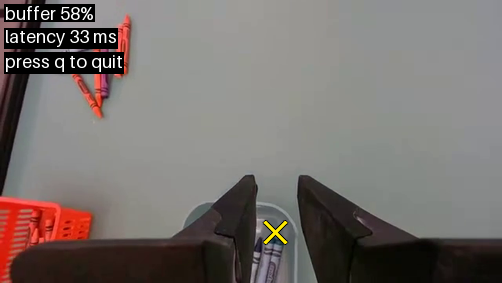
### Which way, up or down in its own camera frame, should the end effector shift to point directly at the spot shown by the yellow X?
Down

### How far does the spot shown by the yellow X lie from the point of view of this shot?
261 mm

